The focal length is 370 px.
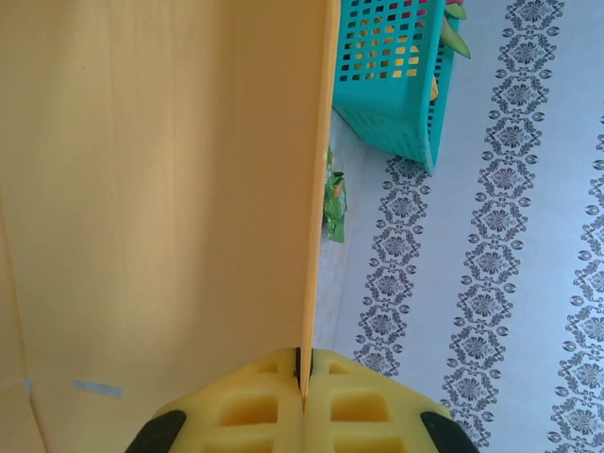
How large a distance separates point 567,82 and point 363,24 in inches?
12.98

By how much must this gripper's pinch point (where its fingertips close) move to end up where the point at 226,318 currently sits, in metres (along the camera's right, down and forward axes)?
(-0.024, -0.008, 0.020)

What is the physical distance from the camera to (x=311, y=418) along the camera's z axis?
61mm

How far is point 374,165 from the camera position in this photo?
0.576 meters

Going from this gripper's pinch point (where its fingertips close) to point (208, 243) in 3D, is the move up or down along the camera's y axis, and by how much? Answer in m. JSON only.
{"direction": "up", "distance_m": 0.031}

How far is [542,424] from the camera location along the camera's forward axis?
0.480m

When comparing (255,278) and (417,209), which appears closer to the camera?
(255,278)

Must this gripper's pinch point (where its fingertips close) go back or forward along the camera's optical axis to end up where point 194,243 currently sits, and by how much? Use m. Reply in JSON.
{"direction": "forward", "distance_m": 0.017}

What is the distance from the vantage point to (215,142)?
0.336ft

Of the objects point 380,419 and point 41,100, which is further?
point 41,100

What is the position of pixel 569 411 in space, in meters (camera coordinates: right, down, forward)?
(0.343, 0.233, 0.471)

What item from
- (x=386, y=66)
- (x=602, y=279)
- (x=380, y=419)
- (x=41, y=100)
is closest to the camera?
(x=380, y=419)

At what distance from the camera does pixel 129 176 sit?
0.355 feet

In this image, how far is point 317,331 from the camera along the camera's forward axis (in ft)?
1.613

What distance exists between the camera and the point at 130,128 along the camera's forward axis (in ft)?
0.345

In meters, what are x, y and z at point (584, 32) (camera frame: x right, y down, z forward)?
(0.378, -0.265, 0.493)

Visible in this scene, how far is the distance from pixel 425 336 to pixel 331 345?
0.140 metres

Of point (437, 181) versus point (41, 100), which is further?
point (437, 181)

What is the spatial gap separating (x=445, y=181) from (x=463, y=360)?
0.839 ft

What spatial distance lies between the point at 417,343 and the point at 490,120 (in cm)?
33.7

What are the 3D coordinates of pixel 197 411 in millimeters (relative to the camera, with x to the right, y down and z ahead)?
(-18, 31, 63)

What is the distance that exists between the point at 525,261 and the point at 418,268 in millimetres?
140

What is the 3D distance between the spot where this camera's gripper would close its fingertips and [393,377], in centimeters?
50.7

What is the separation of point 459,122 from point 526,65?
0.114 m

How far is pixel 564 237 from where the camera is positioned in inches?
19.13

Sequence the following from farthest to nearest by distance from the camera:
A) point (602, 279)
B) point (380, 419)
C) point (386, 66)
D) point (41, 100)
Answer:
point (602, 279)
point (386, 66)
point (41, 100)
point (380, 419)

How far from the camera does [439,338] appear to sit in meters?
0.530
